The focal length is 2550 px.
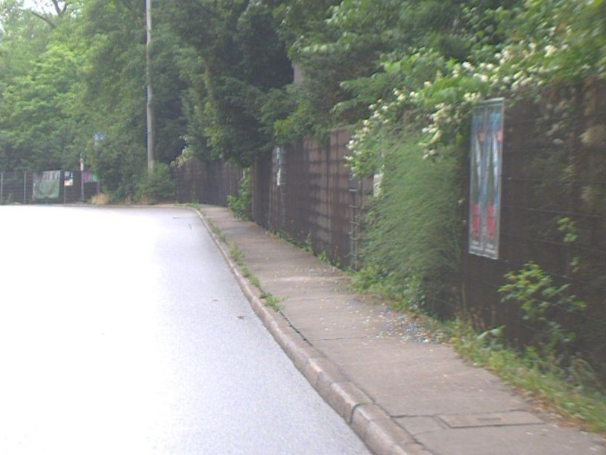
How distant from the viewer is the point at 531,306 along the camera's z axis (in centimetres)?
1857

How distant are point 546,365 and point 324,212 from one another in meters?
27.4

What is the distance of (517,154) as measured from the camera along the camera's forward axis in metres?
19.4

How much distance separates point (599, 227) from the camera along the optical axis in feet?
52.0

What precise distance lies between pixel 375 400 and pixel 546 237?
2.55 metres

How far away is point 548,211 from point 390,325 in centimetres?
482

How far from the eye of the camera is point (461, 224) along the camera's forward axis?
2138 cm

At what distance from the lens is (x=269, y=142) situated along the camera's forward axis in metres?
56.7

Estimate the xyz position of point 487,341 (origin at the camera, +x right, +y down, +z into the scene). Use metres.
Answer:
(1.32, 0.81, 18.32)

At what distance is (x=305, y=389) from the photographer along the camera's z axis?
696 inches

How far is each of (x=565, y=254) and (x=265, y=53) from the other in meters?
39.2

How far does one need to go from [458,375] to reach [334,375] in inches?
59.1

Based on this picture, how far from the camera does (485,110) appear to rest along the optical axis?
20.5 metres

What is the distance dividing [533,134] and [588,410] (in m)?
5.24

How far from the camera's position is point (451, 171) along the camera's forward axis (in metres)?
21.5

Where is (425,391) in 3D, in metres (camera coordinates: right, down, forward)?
(0.76, 1.03, 16.11)

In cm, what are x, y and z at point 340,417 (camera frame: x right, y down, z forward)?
(23, 118, 1602)

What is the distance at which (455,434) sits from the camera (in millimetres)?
13638
